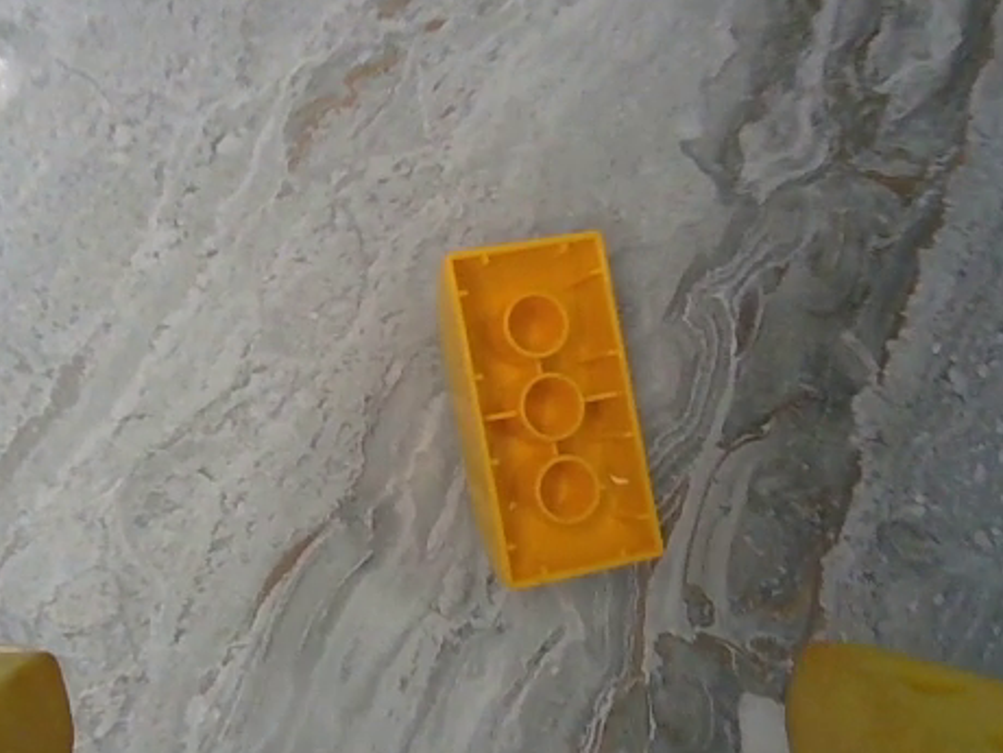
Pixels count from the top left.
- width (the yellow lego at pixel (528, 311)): 3.3 cm
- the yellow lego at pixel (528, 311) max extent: 6.4 cm
